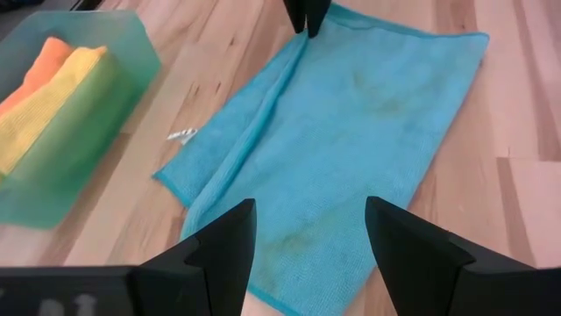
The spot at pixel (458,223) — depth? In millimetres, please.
206 mm

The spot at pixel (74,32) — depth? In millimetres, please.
363 mm

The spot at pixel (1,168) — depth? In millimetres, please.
235 mm

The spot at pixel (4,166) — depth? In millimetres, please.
236 mm

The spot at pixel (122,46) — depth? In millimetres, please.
310 mm

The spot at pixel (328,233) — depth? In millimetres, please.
221 mm

